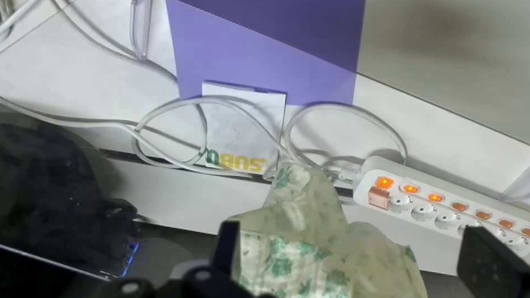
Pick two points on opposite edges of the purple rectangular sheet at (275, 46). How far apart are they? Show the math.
Real size ~ 25.7 cm
Edge pixels: (174, 46), (359, 46)
Size in pixels = 359 - 174 = 185 px
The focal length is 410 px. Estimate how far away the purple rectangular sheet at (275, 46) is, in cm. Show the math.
Depth = focal length * real size / size in pixels = 410 * 25.7 / 185 = 57.0 cm
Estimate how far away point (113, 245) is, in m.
0.800
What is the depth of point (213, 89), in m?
0.609
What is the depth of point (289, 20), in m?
0.533
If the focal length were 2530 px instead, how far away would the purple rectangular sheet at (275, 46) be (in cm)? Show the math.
Depth = focal length * real size / size in pixels = 2530 * 25.7 / 185 = 351.5 cm
